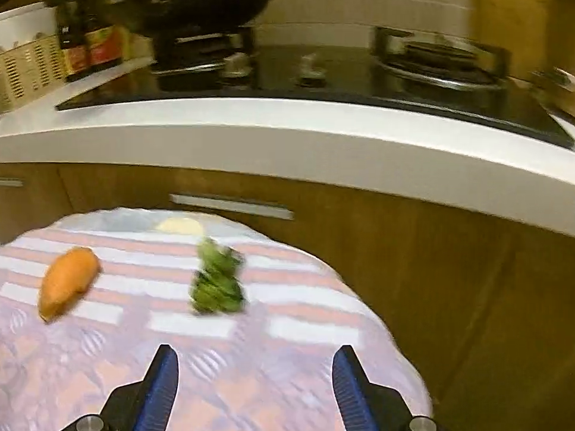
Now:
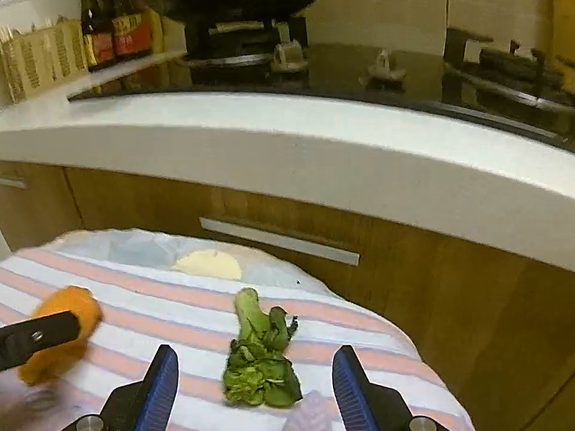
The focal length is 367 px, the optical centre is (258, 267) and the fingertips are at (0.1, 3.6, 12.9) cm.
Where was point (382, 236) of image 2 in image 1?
[314, 196]
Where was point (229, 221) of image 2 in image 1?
[192, 195]
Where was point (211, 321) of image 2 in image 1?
[185, 264]
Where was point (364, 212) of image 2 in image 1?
[301, 178]
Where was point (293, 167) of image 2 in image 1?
[244, 150]
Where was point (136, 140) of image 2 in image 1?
[113, 138]
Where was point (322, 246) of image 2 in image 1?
[264, 207]
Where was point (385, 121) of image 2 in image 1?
[320, 111]
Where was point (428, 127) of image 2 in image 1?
[356, 113]
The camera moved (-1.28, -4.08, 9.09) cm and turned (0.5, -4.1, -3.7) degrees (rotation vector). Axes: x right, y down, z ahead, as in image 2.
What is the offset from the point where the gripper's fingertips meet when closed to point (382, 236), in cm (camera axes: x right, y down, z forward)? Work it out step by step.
In image 1: (314, 196)
Lens distortion: too large to triangulate
Depth: about 25.2 cm
Right of the camera: about 8.9 cm
Down from the camera: about -2.2 cm
From the fingertips = (right, down, depth) - fingertips = (8.9, -2.2, 25.2) - (0.1, 3.6, 12.9) = (8.8, -5.8, 12.3) cm
Between the fingers? no
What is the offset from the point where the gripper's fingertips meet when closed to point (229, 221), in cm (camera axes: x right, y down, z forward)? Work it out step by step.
In image 1: (192, 195)
Lens distortion: too large to triangulate
Depth: about 30.9 cm
Right of the camera = (x - centre x) * depth / focal length = (229 - 258) * 30.9 / 367 = -2.4 cm
Down from the camera = (y - centre y) * depth / focal length = (221 - 267) * 30.9 / 367 = -3.9 cm
From the fingertips = (right, down, depth) - fingertips = (-2.4, -3.9, 30.9) - (0.1, 3.6, 12.9) = (-2.5, -7.5, 18.0) cm
Between the fingers? no
